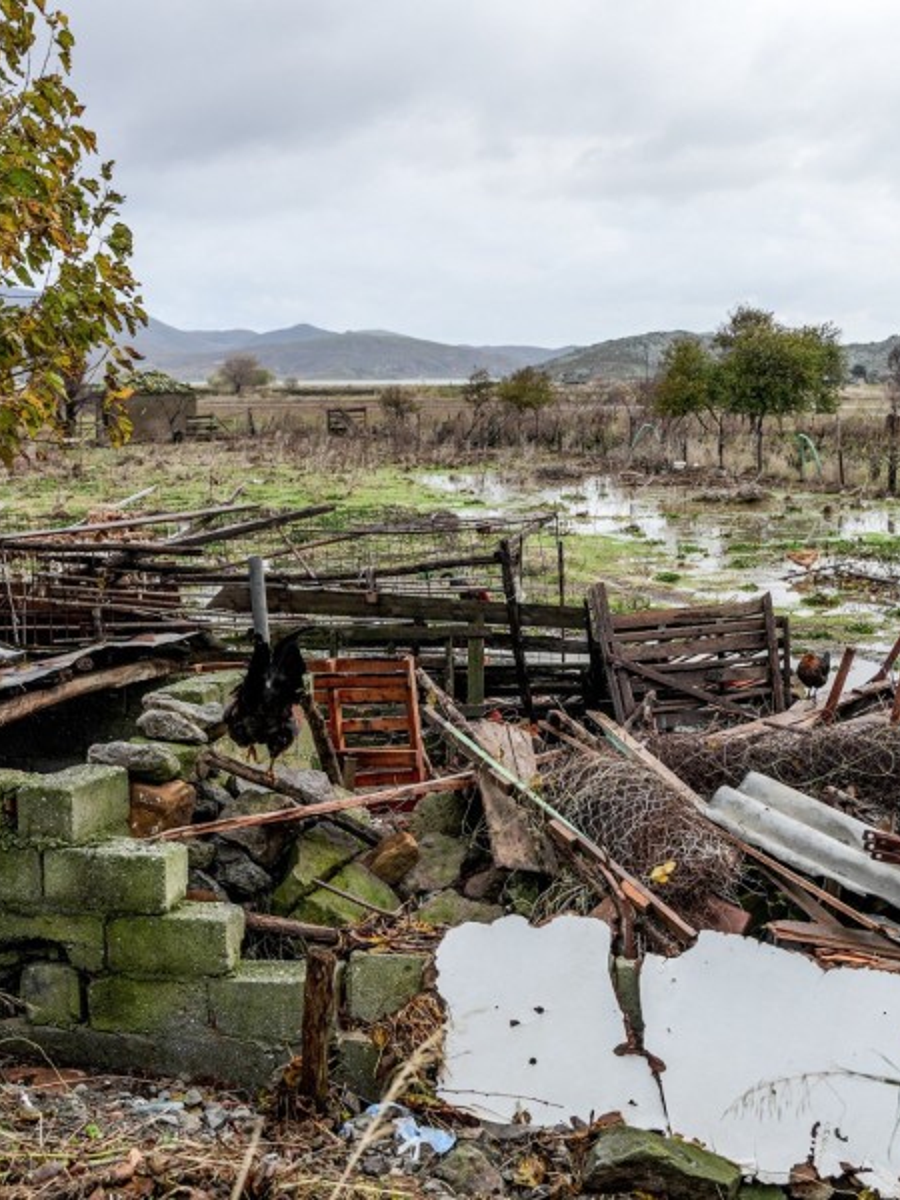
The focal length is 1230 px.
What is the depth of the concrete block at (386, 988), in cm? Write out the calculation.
Opposite edges: (342, 984), (425, 984)
Actual span ≈ 33.0 cm
Span in pixels = 425 - 342 = 83 px
Depth = focal length × actual span / span in pixels = 1230 × 33.0 / 83 = 489.0 cm
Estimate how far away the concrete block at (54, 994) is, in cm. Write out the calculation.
Opposite edges: (50, 962), (50, 1026)
Actual span ≈ 26.6 cm
Span in pixels = 1026 - 962 = 64 px
Depth = focal length × actual span / span in pixels = 1230 × 26.6 / 64 = 511.2 cm
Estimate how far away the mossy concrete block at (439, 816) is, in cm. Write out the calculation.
Opposite edges: (410, 813), (467, 813)
Actual span ≈ 28.7 cm
Span in pixels = 467 - 410 = 57 px
Depth = focal length × actual span / span in pixels = 1230 × 28.7 / 57 = 619.3 cm
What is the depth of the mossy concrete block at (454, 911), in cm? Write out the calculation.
Opposite edges: (415, 917), (497, 905)
Actual span ≈ 36.9 cm
Span in pixels = √((497 - 415)² + (917 - 905)²) = 83 px
Depth = focal length × actual span / span in pixels = 1230 × 36.9 / 83 = 546.8 cm
